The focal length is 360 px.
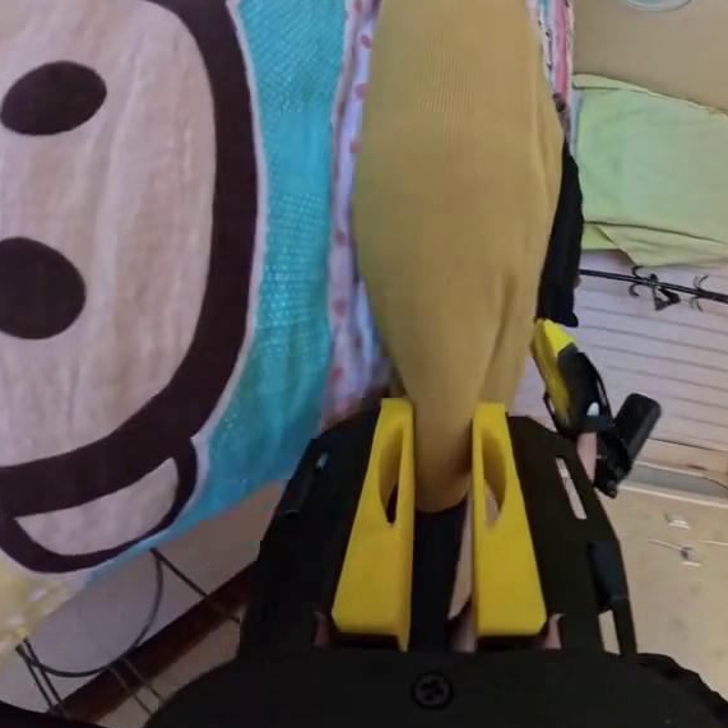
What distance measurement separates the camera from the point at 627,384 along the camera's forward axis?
192.3cm

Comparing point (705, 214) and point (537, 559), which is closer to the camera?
point (537, 559)

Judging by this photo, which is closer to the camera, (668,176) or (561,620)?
(561,620)

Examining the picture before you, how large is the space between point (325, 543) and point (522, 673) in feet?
0.159

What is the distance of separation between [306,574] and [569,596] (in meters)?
0.054

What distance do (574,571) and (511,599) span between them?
0.050 ft

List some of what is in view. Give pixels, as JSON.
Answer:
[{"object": "cartoon bedspread", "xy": [60, 205]}, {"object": "yellow thermal shirt", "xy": [450, 168]}]

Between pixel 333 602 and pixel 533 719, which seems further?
pixel 333 602

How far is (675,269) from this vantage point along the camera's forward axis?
62.73 inches

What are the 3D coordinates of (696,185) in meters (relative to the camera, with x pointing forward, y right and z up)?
(1.308, 1.758, 1.103)

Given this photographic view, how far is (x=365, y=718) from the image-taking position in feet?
0.122

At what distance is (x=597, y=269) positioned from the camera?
187.0cm

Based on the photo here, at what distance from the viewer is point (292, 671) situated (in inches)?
1.79

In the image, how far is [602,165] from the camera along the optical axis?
4.976 ft

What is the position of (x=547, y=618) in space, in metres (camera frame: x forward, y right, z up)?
(0.050, 0.032, -0.047)

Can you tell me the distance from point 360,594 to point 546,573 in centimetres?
3.8

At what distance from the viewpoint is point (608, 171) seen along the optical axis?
150.8cm

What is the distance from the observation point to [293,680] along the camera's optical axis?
0.044m
